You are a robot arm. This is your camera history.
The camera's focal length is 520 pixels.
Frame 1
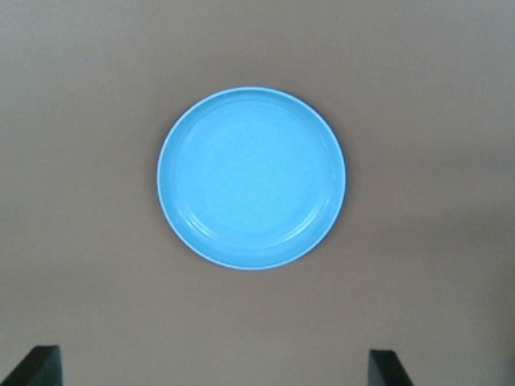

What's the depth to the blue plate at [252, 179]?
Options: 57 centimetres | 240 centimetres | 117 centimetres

57 centimetres

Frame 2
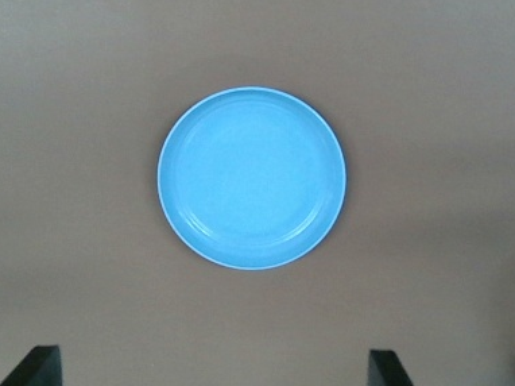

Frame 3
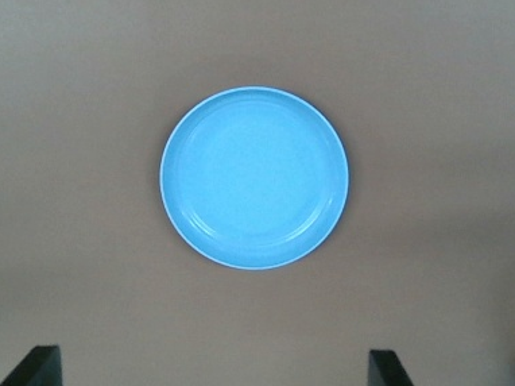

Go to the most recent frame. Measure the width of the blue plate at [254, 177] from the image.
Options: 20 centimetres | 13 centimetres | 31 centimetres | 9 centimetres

20 centimetres

